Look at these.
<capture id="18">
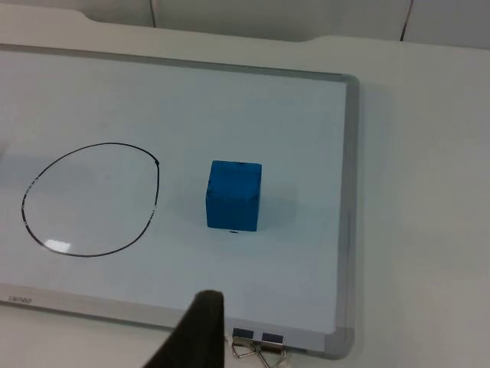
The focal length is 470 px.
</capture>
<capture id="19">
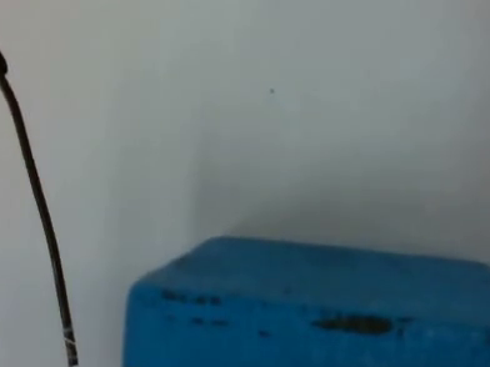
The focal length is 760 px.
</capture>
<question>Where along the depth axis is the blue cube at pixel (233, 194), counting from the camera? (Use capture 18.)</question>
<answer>About 17.0in from the camera.</answer>
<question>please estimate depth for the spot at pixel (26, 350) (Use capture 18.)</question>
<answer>Roughly 15.6in.</answer>
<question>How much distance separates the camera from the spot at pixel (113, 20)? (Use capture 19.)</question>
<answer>I'd say 6.0in.</answer>
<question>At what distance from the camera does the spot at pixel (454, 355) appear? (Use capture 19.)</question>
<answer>Around 3.6in.</answer>
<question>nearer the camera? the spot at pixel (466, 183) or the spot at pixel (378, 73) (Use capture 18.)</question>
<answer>The spot at pixel (466, 183) is nearer the lens.</answer>
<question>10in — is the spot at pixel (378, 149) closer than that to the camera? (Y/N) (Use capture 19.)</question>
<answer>Y.</answer>
